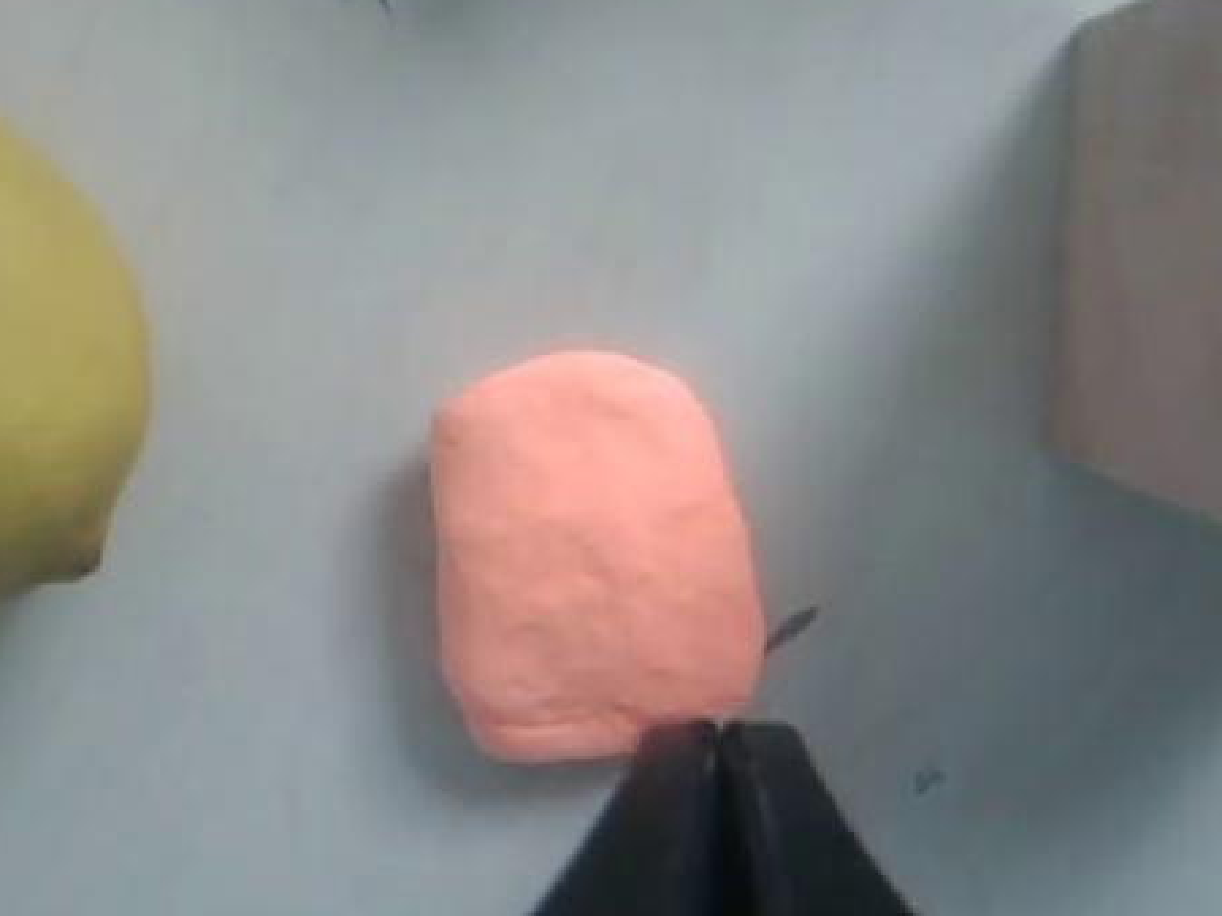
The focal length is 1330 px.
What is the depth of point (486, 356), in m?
0.181
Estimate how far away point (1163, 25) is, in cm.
16.1
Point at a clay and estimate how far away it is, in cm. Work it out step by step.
Location: (594, 556)
Edges: (566, 352), (616, 753)
Apparent span = √((616 − 566)² + (753 − 352)²) = 404 px
Real span ≈ 5.5 cm
Distance from the camera = focal length × real span ÷ apparent span = 1330 × 5.5 ÷ 404 = 18.1 cm
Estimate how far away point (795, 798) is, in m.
0.100
